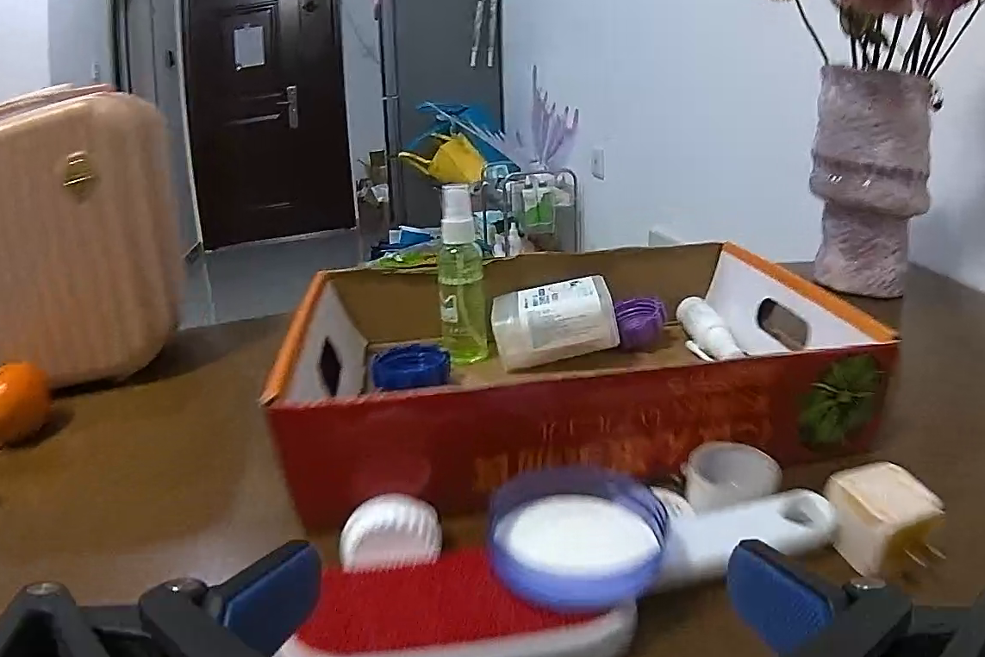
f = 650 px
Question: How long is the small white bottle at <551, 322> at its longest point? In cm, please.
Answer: 8.3 centimetres.

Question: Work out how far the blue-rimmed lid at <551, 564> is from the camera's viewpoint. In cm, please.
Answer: 22.0 centimetres.

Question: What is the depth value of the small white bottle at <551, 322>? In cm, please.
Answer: 43.3 centimetres.

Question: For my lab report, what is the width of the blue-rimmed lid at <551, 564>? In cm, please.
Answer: 6.5 centimetres.

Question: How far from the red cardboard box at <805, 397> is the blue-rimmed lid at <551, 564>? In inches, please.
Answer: 6.9 inches.

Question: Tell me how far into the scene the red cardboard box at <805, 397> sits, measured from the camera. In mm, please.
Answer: 313 millimetres.

